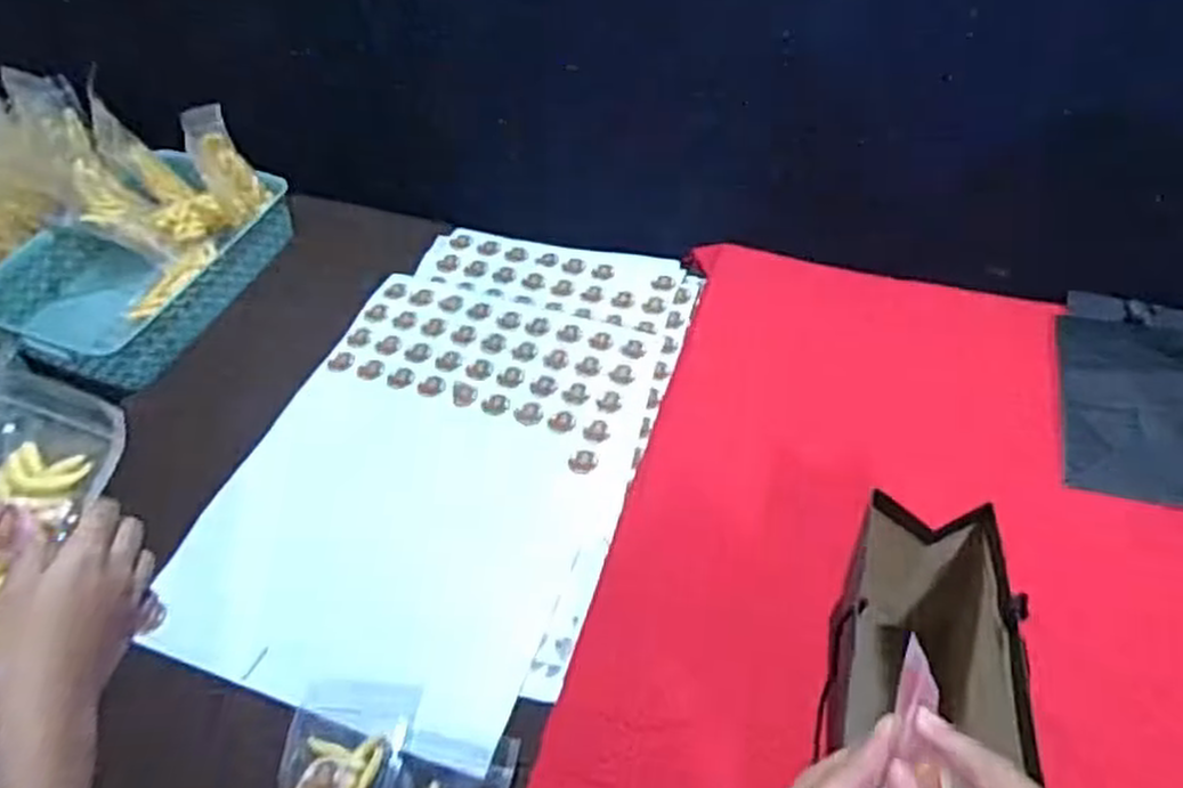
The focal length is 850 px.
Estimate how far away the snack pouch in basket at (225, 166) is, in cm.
105.8
